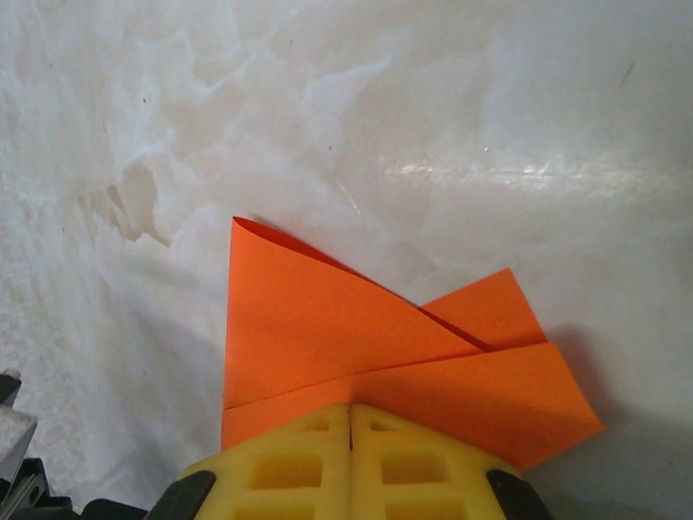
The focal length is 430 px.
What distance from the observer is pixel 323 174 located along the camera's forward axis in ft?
0.279

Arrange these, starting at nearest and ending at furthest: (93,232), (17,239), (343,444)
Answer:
(343,444)
(93,232)
(17,239)

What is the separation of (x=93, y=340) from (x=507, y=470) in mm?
212

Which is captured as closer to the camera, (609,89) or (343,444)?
(609,89)

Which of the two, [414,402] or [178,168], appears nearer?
[414,402]

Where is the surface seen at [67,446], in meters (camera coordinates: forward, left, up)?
(0.308, 0.204, -0.133)

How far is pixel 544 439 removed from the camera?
0.065 m

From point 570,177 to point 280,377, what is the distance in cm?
7.7

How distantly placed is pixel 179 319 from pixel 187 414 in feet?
0.125

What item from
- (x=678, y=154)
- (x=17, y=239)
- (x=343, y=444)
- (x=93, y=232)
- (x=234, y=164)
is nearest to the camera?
(x=678, y=154)

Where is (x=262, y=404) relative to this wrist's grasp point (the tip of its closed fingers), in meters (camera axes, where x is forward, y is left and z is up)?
(0.018, 0.023, -0.001)

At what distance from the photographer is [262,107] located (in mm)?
93

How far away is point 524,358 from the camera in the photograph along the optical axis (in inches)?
2.53

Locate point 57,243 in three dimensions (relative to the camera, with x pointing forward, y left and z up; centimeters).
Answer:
(21.7, 14.8, 1.1)

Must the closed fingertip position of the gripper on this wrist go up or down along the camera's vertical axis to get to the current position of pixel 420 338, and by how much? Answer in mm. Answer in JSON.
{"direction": "up", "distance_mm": 22}

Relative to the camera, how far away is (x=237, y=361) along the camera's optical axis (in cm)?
11.6

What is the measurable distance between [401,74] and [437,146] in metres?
0.014

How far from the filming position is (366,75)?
7.4 cm

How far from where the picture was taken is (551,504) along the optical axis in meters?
0.068

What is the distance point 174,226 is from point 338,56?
78mm

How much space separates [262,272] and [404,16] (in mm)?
61

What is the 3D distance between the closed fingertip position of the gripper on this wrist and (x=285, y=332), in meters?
0.025

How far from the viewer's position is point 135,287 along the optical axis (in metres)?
0.161

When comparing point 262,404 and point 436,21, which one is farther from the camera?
point 262,404

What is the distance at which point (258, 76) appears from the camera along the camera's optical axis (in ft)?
0.300

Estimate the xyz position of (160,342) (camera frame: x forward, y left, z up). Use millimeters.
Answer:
(156, 68, -29)

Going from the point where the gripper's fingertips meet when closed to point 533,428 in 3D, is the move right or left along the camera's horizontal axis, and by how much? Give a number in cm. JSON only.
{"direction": "right", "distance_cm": 2.8}
